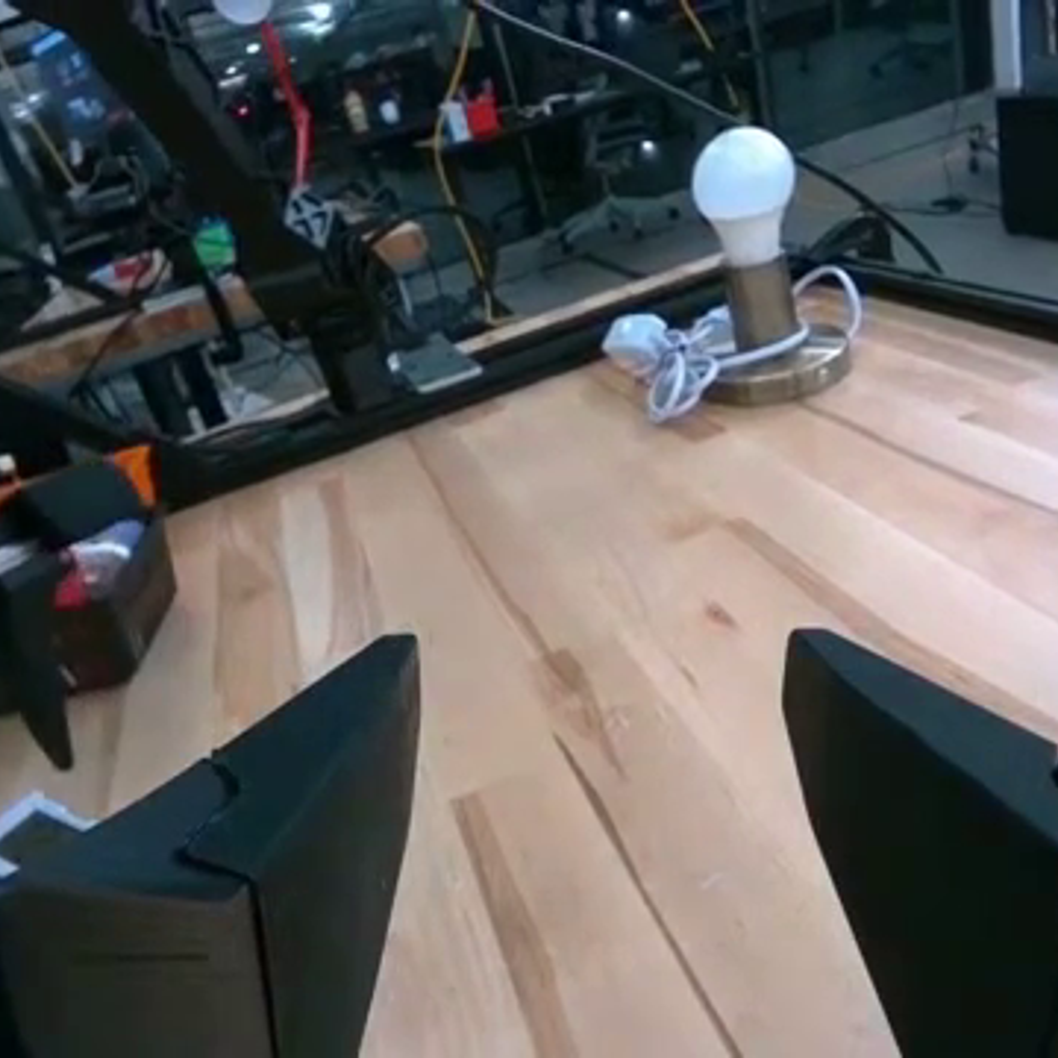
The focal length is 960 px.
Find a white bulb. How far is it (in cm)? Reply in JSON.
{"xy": [745, 166], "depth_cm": 57.3}
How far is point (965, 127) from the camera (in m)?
4.376
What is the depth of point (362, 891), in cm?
8.4
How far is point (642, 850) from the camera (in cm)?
29.4
